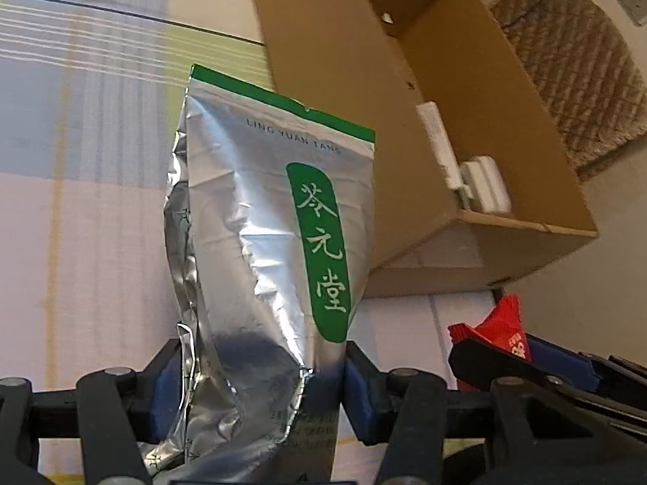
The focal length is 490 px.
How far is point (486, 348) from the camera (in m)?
0.181
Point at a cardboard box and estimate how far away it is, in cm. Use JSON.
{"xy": [372, 26], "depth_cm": 29.0}
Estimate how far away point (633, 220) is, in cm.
67.4
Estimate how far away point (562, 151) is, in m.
0.369
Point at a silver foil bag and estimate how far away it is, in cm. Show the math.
Location: (271, 181)
Edge pixels: (172, 278), (358, 300)
Size in pixels = sqrt((358 - 172)^2 + (300 - 278)^2) = 187 px
Real size: about 5.4 cm
Distance = focal length * real size / size in pixels = 490 * 5.4 / 187 = 14.1 cm
